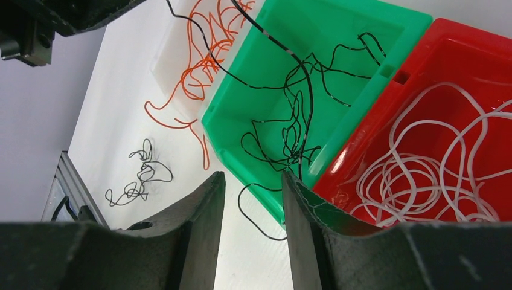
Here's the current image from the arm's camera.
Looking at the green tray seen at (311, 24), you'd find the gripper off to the left in this shot.
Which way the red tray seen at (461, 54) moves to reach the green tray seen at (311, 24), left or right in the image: left.
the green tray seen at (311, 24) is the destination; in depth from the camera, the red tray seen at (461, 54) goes farther
